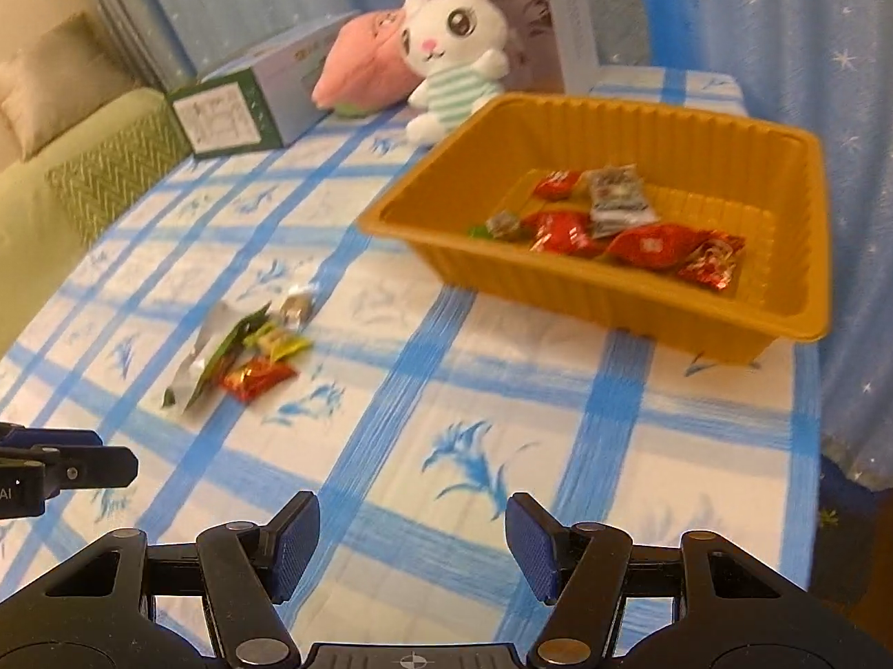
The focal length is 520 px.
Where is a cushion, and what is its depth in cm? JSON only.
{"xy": [56, 82], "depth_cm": 111.7}
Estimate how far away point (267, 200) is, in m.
0.533
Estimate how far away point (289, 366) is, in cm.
35.2
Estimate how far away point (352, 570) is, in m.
0.248
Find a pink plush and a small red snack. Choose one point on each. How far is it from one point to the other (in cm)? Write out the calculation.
Pink plush: at (365, 73), depth ≈ 54.9 cm
Small red snack: at (259, 374), depth ≈ 34.0 cm
Gap in the image plane ≈ 37.3 cm
Depth gap = 54.9 - 34.0 = 20.9 cm
Straight-line distance = sqrt(gap in the image plane^2 + depth gap^2) = sqrt(37.3^2 + 20.9^2) = 42.8 cm
